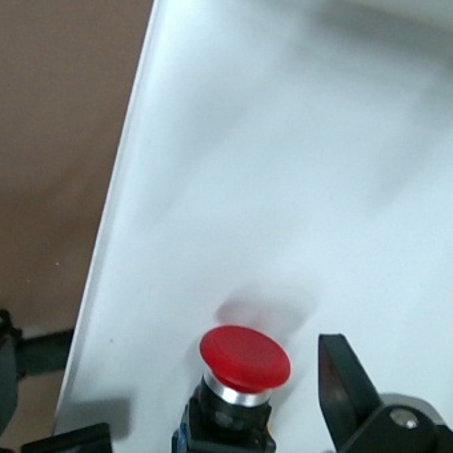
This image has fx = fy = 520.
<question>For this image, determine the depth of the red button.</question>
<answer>around 8 inches</answer>
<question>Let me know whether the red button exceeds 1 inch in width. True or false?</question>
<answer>true</answer>
